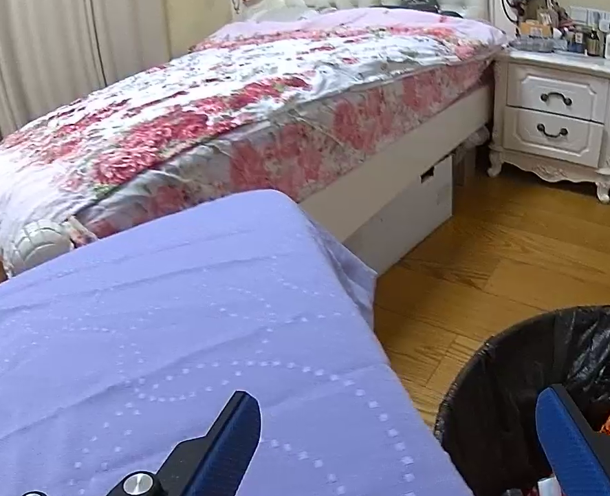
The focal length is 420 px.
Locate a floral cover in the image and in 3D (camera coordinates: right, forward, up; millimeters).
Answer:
(254, 113), at (-97, 730, 238)

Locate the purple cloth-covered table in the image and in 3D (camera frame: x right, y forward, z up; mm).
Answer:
(117, 375), at (-114, 225, -70)

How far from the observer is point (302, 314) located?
0.23 m

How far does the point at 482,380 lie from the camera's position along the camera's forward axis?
266 mm

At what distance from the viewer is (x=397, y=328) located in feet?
3.52

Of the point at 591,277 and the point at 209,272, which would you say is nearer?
the point at 209,272

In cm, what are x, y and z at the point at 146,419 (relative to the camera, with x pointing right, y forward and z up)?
(-8.5, 19.4, -8.4)

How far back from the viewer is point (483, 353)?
10.67 inches

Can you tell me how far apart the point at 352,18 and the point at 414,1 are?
1.132 ft

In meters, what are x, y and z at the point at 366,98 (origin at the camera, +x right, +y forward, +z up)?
(0.127, 0.918, 0.342)

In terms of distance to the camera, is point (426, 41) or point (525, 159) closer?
point (426, 41)

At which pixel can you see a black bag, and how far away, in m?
(597,340), 0.269 m

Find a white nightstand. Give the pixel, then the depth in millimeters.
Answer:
(555, 113), 1347 millimeters

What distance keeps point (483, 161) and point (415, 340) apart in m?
1.03

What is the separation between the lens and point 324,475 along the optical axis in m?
0.15

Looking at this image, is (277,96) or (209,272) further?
(277,96)

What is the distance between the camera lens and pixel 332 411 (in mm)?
178

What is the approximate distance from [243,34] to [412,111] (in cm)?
143.8

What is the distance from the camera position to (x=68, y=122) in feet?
3.57

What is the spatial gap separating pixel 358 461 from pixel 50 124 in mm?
1483

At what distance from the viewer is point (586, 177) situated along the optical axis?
4.561ft
